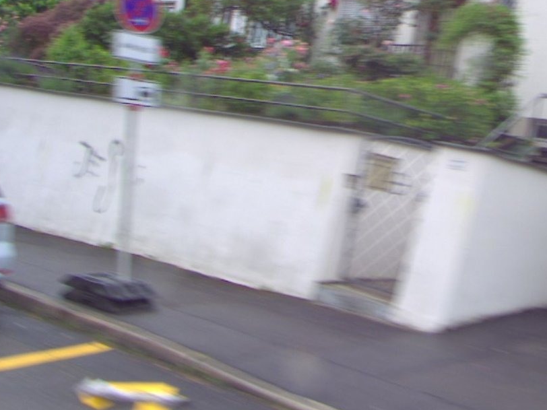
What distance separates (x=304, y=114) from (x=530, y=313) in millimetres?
3787

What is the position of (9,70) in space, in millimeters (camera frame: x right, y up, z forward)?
(-4550, 2296, 12824)

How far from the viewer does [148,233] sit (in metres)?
9.60

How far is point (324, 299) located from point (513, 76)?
227 inches

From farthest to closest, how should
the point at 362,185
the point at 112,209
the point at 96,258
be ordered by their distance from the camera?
1. the point at 112,209
2. the point at 96,258
3. the point at 362,185

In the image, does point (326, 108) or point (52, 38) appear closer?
point (326, 108)

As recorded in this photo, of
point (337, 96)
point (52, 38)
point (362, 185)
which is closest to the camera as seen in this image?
point (362, 185)

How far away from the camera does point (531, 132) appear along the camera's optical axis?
40.1 feet

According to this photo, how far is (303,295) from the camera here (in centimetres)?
762

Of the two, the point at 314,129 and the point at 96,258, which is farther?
the point at 96,258

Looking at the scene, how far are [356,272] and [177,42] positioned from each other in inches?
311

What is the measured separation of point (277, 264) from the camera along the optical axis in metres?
7.97

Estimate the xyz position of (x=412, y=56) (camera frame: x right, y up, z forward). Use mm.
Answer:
(2689, 2783, 12634)

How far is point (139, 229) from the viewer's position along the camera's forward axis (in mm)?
9730

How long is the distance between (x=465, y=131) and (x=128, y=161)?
4855mm

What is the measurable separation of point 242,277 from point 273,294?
0.65 m

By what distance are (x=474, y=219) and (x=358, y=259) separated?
6.32 ft

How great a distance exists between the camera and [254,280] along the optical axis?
26.7ft

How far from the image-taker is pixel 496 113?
35.2 ft

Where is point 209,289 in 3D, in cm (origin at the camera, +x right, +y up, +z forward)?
(-69, -92, 787)

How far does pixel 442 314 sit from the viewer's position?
21.1ft

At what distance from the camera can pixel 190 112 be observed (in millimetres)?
9413

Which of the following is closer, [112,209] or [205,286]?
[205,286]
